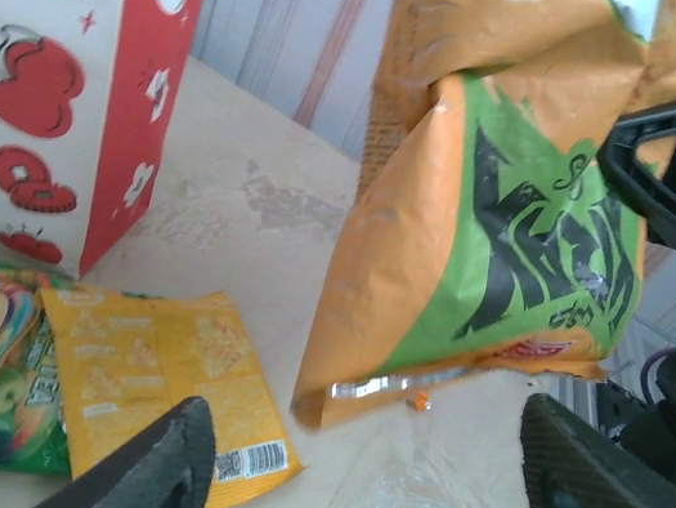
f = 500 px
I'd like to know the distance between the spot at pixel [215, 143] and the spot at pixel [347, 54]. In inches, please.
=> 9.9
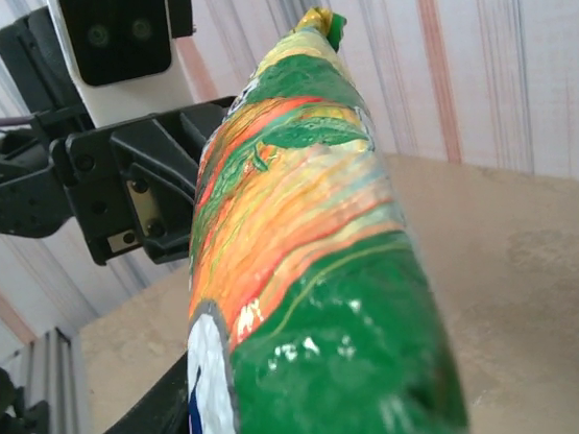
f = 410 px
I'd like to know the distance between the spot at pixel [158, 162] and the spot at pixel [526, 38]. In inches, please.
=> 22.0
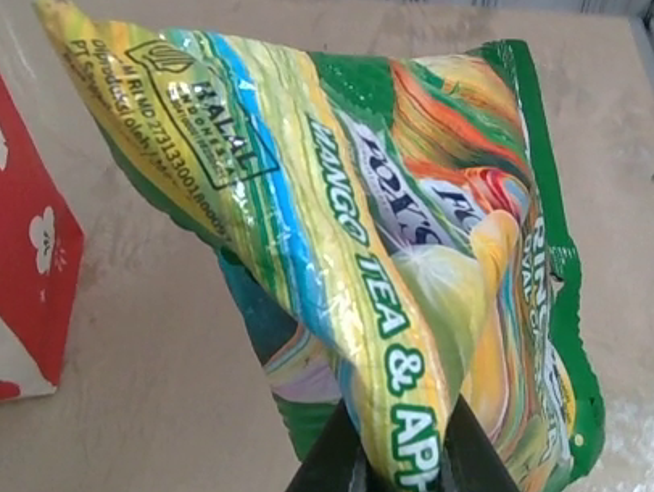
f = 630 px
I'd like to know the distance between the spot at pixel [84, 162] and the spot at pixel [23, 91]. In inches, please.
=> 4.2
